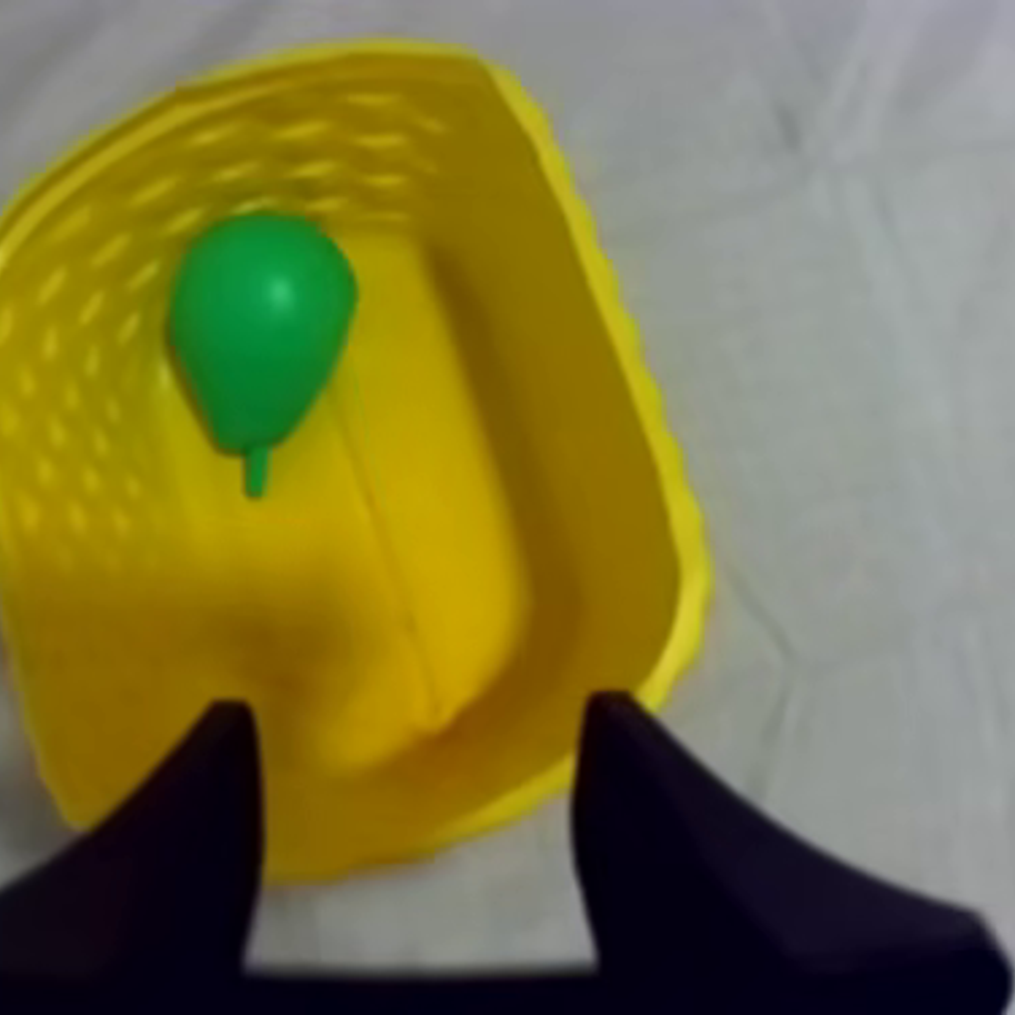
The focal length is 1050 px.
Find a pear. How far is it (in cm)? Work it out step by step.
Position in the image: (260, 319)
Edges: (200, 414), (311, 222)
Size in the image = sqrt((311 - 200)^2 + (414 - 222)^2) = 222 px
True size ≈ 8.0 cm
Distance from the camera = focal length * true size / size in the image = 1050 * 8.0 / 222 = 37.8 cm
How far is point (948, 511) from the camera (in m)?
0.35
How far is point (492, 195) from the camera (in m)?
0.33
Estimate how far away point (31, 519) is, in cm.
31.4
